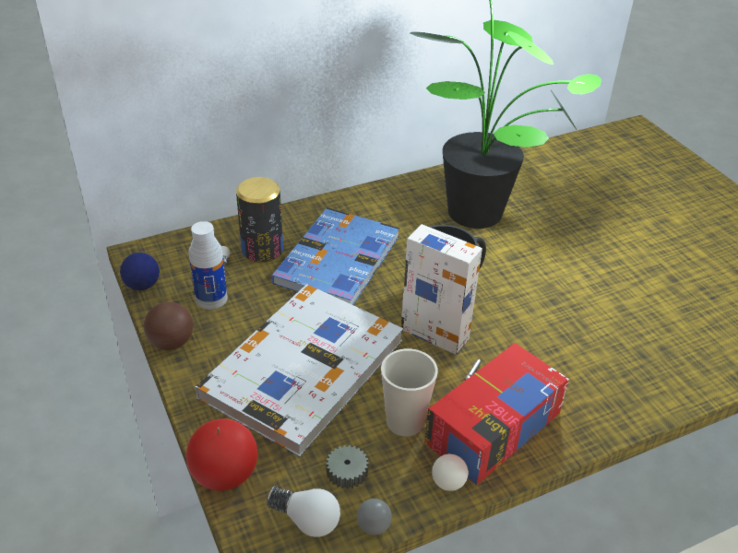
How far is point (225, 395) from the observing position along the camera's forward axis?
3.559 feet

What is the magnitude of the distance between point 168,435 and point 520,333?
0.944 meters

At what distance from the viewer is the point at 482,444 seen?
981 mm

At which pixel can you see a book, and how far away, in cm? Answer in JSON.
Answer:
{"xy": [300, 368], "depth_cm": 112.5}

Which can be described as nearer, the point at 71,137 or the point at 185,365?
the point at 185,365

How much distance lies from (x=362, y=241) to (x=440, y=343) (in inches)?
9.66

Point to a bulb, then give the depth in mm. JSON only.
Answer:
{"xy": [307, 509], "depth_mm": 932}

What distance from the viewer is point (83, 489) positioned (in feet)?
6.751

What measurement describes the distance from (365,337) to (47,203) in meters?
2.122

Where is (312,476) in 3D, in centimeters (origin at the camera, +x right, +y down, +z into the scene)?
(-6.9, 24.2, 102.3)

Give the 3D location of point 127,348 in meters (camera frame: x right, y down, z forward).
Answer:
(-0.469, 0.141, 1.641)

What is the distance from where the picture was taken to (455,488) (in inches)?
39.14

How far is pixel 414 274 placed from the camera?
1.139 metres

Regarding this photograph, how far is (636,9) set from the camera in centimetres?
433.8

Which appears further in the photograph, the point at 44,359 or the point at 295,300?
the point at 44,359

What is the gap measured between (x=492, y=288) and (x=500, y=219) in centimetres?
17.9

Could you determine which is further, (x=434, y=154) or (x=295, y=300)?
(x=434, y=154)

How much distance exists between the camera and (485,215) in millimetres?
1384

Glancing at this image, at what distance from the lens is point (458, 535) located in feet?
6.521
